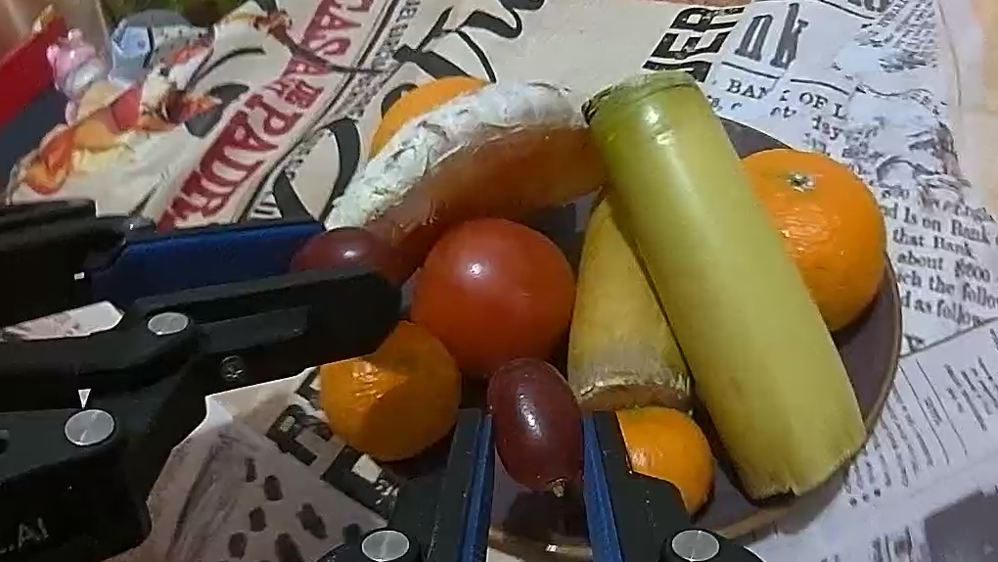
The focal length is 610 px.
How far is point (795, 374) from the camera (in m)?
0.126
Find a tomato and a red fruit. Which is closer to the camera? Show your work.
Tomato: at (496, 287), depth ≈ 16.0 cm
Red fruit: at (534, 406), depth ≈ 11.6 cm
Depths: 11.6 < 16.0
Closer: red fruit
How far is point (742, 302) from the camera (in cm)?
13.3
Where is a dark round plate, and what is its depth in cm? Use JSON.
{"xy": [534, 526], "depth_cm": 14.2}
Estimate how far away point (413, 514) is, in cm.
8.7
